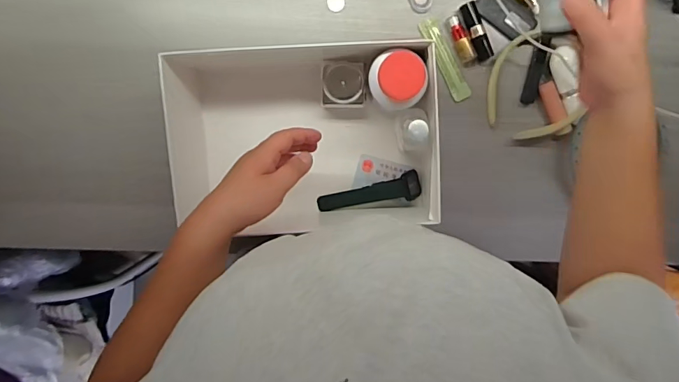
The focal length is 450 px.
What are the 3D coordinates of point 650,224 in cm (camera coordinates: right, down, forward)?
(28.8, 3.1, 39.1)

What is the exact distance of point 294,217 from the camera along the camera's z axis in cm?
60.4

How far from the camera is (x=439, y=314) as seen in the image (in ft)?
0.937

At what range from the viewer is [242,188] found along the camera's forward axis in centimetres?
43.4

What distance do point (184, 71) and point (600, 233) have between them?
0.507 m

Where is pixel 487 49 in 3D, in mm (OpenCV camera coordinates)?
(193, -184, 568)

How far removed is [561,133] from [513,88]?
0.286 ft

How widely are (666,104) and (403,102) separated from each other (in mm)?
443

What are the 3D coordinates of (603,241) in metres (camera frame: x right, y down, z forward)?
(0.250, 0.047, 0.404)

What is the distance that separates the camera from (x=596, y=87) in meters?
0.374

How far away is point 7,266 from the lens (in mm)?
928

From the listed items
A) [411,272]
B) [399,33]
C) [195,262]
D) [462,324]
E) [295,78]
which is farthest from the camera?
[295,78]

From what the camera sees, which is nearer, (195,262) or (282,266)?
(282,266)

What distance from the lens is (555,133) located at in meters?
0.577

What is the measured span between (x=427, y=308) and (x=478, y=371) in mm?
51

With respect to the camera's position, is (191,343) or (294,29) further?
(294,29)

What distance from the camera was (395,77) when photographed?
0.473m

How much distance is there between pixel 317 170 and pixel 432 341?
375 millimetres

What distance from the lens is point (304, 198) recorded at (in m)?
0.611

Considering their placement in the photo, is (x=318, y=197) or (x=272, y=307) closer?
(x=272, y=307)

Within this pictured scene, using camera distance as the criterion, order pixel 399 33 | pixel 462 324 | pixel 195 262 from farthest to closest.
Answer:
1. pixel 399 33
2. pixel 195 262
3. pixel 462 324

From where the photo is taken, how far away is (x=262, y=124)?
2.122ft

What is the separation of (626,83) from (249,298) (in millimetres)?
342
